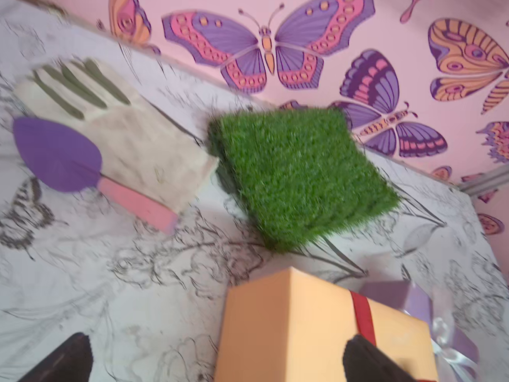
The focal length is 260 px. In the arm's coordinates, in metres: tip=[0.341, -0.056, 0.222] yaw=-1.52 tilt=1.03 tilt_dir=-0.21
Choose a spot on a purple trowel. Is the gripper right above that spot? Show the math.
Purple trowel: pixel (57, 155)
Going straight down, the gripper lands at: (135, 353)
Gap right in the picture ≈ -0.119 m
Gap up in the picture ≈ 0.187 m
Picture right, in the arm's axes = (cos(yaw), sin(yaw)) = (cos(-1.52), sin(-1.52)) = (0.051, -0.999)
Picture up, in the arm's axes = (-sin(yaw), cos(yaw)) = (0.999, 0.051)
Move = gap right * picture right + gap up * picture up = -0.119 * (0.051, -0.999) + 0.187 * (0.999, 0.051) = (0.181, 0.128) m
Goal = tip + move = (0.341, -0.056) + (0.181, 0.128) = (0.522, 0.072) m
Length of the move = sqrt(0.181^2 + 0.128^2) = 0.222 m
Lined up (within 0.02 m)? 0.222 >= 0.02, so no
